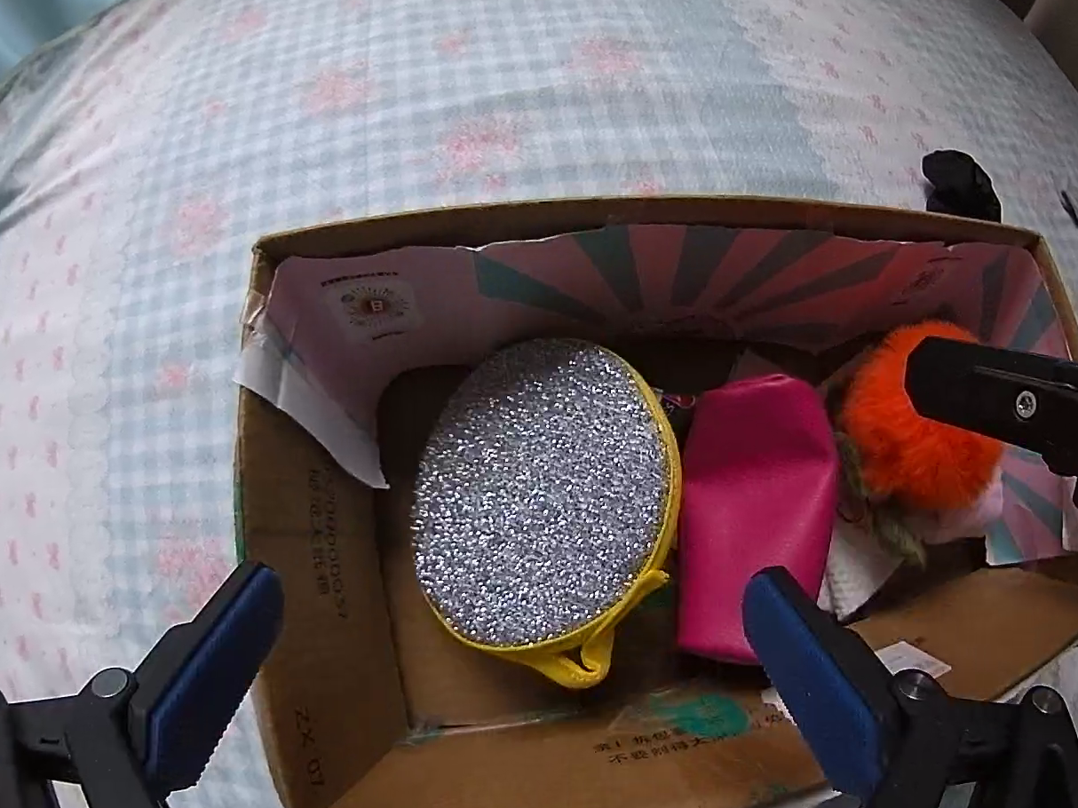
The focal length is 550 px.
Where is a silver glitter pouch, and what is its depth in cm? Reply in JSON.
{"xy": [547, 472], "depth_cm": 17.3}
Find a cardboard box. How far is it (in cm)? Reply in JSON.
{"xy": [404, 740], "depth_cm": 17.9}
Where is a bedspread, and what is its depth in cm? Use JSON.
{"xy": [887, 59], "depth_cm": 29.2}
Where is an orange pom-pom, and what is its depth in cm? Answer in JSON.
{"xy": [931, 464], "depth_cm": 15.3}
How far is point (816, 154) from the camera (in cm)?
26.9
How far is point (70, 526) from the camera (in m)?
0.229
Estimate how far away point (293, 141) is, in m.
0.281
